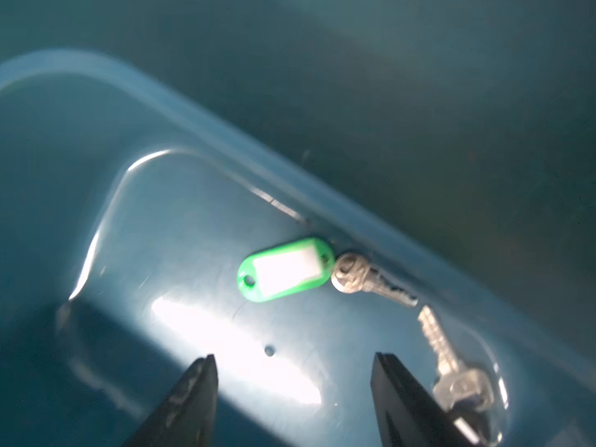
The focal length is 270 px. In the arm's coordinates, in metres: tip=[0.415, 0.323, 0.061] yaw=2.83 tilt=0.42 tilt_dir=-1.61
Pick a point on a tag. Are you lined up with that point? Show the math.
Tag: at (286, 269)
Where the gripper would land: (307, 328)
Error right in the picture ≈ -0.011 m
Error up in the picture ≈ 0.030 m
Picture right, in the arm's axes = (cos(yaw), sin(yaw)) = (cos(2.83), sin(2.83)) = (-0.952, 0.307)
Picture up, in the arm's axes = (-sin(yaw), cos(yaw)) = (-0.307, -0.952)
Move = error right * picture right + error up * picture up = -0.011 * (-0.952, 0.307) + 0.030 * (-0.307, -0.952) = (0.001, -0.032) m
Target = tip + move = (0.415, 0.323) + (0.001, -0.032) = (0.416, 0.291) m
Length of the move = sqrt(0.001^2 + (-0.032)^2) = 0.032 m
Lined up (within 0.02 m)? 0.032 >= 0.02, so no
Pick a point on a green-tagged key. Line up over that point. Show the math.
Green-tagged key: at (316, 269)
Where the gripper would land: (307, 328)
Error right in the picture ≈ 0.004 m
Error up in the picture ≈ 0.031 m
Picture right, in the arm's axes = (cos(yaw), sin(yaw)) = (cos(2.83), sin(2.83)) = (-0.952, 0.307)
Picture up, in the arm's axes = (-sin(yaw), cos(yaw)) = (-0.307, -0.952)
Move = error right * picture right + error up * picture up = 0.004 * (-0.952, 0.307) + 0.031 * (-0.307, -0.952) = (-0.013, -0.028) m
Target = tip + move = (0.415, 0.323) + (-0.013, -0.028) = (0.402, 0.295) m
Length of the move = sqrt((-0.013)^2 + (-0.028)^2) = 0.031 m
Lined up before the move (within 0.02 m)? 0.031 >= 0.02, so no
